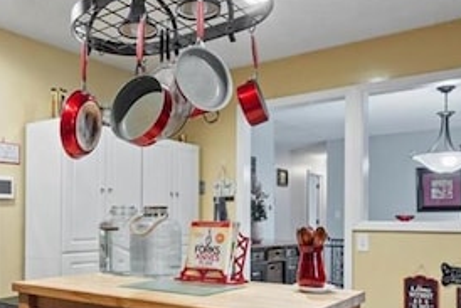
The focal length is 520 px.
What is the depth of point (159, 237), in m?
2.213
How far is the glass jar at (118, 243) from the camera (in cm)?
244.7
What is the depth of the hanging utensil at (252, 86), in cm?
186.9
